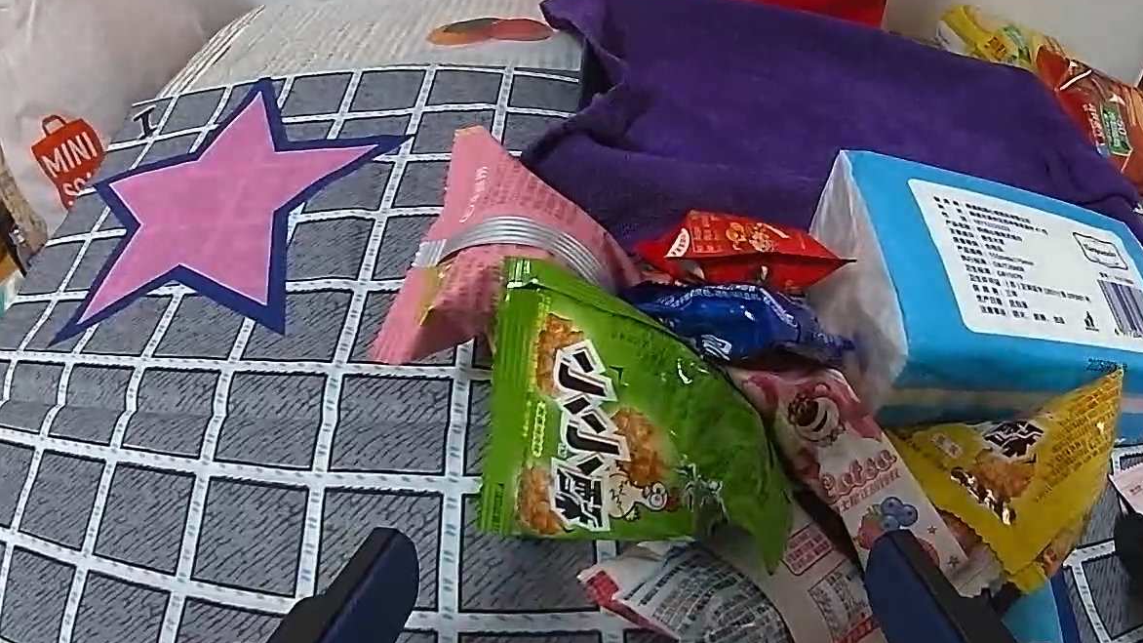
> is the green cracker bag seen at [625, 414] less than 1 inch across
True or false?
False
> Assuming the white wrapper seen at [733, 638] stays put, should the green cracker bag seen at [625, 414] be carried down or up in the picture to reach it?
Down
